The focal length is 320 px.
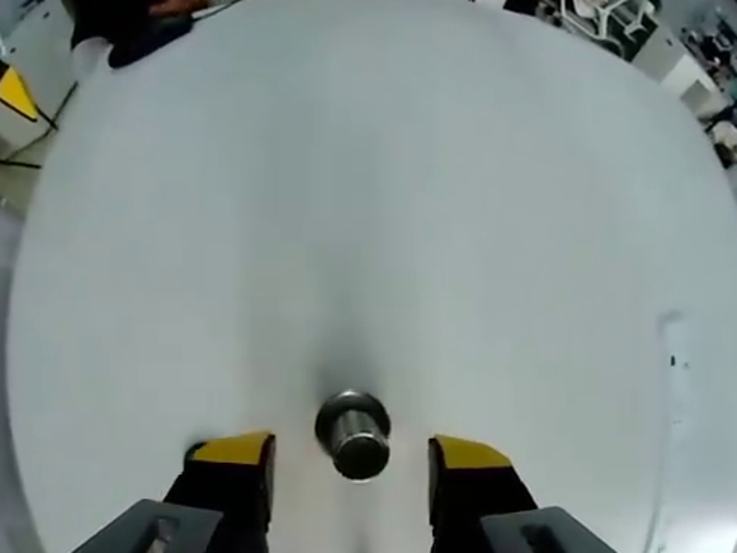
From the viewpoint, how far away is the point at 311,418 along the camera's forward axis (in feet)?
0.49

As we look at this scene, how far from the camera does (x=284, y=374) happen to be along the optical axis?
156mm

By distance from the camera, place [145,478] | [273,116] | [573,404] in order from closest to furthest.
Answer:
[145,478] < [573,404] < [273,116]

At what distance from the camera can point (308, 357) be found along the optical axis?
0.16 metres

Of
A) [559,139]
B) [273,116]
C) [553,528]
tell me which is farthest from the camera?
[559,139]

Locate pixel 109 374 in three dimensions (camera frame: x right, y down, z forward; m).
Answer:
(-0.159, 0.058, 0.143)

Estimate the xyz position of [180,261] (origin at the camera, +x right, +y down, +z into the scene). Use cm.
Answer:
(-11.2, -1.1, 16.8)

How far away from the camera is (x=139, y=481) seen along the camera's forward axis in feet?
0.41

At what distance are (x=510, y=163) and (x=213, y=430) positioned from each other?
0.855ft

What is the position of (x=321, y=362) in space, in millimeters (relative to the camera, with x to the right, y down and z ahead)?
(-24, 44, 159)

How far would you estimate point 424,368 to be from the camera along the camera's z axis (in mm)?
163

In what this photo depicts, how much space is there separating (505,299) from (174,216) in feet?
0.70

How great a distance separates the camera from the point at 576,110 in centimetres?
25.2

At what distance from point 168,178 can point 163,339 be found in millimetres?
113

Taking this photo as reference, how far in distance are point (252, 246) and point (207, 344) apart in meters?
0.06

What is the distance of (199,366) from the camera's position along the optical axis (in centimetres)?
15.2

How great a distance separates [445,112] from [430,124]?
22 millimetres

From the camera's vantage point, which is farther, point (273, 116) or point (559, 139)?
point (559, 139)

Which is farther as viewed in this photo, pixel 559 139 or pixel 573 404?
pixel 559 139

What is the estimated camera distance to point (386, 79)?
227 millimetres

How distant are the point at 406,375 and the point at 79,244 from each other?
246mm

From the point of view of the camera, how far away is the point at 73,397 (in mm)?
133

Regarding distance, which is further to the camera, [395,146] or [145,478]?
[395,146]
